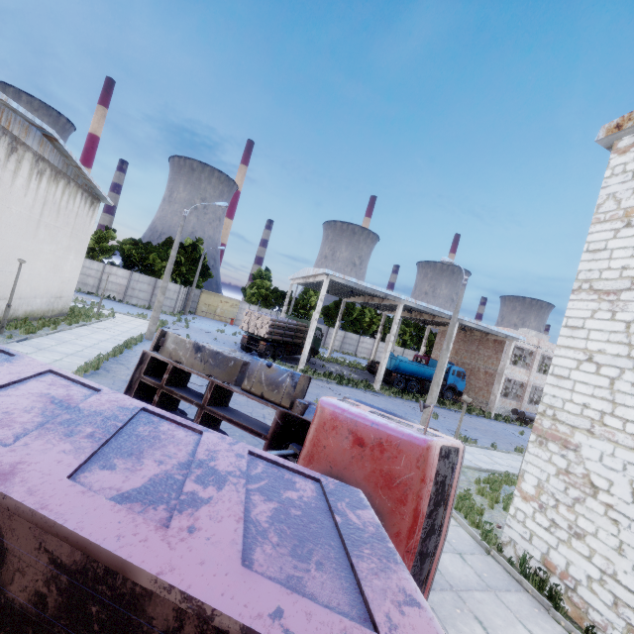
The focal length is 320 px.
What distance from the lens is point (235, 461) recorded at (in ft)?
8.16

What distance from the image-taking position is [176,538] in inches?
62.4

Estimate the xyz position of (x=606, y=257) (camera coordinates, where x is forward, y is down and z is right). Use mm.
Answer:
(7672, -1450, 7013)

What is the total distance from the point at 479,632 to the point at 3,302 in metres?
20.3

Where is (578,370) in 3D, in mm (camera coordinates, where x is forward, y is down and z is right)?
(7582, 1291, 6243)

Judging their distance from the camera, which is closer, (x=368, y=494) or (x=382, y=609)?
(x=382, y=609)

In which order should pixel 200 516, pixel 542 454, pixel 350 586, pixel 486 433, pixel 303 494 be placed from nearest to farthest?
pixel 350 586, pixel 200 516, pixel 303 494, pixel 542 454, pixel 486 433

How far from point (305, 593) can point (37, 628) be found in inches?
137

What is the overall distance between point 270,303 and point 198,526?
5227 centimetres

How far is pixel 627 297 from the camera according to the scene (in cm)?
706

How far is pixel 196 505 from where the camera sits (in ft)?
6.10

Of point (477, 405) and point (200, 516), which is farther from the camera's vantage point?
point (477, 405)

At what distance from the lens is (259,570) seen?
158 centimetres

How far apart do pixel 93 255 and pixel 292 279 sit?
75.3 feet

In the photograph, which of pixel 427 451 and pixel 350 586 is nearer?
pixel 350 586

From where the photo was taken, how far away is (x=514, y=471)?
15.4 metres

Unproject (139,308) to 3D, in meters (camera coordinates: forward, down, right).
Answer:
(35.50, -0.94, -19.91)

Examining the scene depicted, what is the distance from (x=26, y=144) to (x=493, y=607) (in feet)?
69.4

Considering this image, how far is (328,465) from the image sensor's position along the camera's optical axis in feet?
14.7

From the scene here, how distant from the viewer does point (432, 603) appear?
5.79m

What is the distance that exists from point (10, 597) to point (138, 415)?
2.40m

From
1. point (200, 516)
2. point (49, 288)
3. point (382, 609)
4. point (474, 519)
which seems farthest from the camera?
point (49, 288)

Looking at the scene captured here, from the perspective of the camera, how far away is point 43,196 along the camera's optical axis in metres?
15.1
